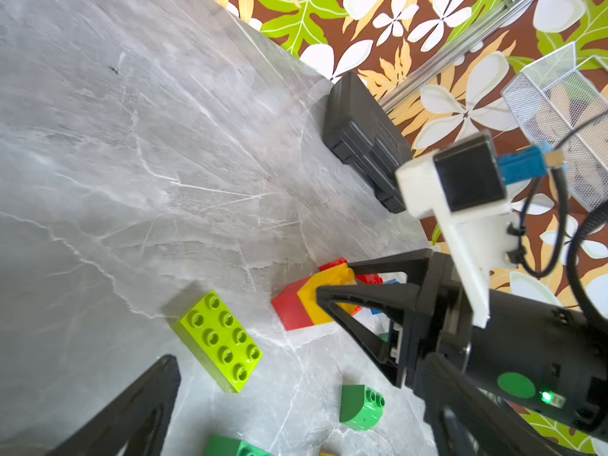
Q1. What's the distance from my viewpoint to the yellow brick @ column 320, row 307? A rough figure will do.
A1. about 0.21 m

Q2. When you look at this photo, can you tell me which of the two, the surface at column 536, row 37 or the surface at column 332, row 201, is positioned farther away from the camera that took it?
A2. the surface at column 536, row 37

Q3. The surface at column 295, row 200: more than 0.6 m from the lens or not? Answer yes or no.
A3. no

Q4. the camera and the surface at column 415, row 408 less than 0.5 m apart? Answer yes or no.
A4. yes

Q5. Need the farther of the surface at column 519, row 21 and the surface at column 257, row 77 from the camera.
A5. the surface at column 519, row 21

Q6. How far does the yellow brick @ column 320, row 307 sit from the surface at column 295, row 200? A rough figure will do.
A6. about 0.16 m

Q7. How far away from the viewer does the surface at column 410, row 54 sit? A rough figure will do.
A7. about 0.65 m

